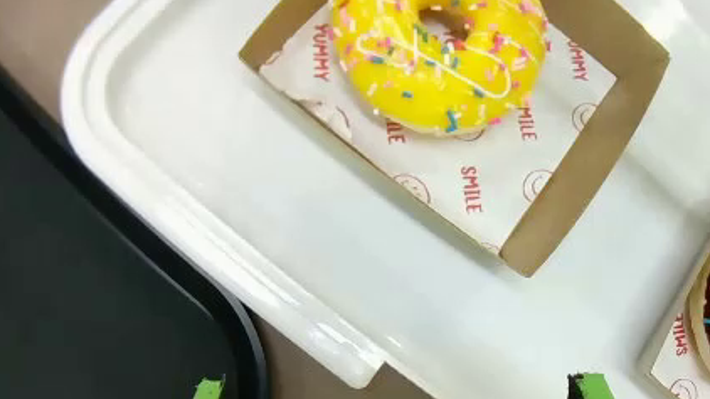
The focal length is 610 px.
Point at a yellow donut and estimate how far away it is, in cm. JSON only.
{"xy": [438, 85], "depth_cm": 22.7}
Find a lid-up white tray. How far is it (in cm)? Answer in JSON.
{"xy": [259, 194], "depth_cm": 23.9}
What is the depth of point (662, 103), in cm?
29.3
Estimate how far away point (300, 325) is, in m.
0.217
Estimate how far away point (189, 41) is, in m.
0.239
